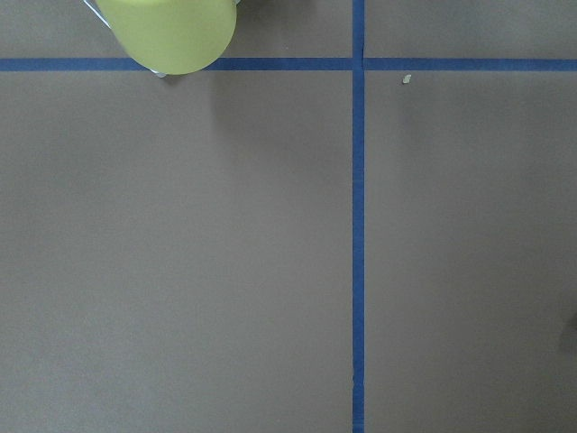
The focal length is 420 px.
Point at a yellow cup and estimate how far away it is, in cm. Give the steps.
Pixel: (173, 36)
Edges: (115, 36), (231, 36)
Apparent size = 231 - 115 = 116 px
Physical size ~ 6.5 cm
Depth = focal length * physical size / apparent size = 420 * 6.5 / 116 = 23.5 cm
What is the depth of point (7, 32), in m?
0.321
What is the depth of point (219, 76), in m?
0.330
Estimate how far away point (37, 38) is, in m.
0.322
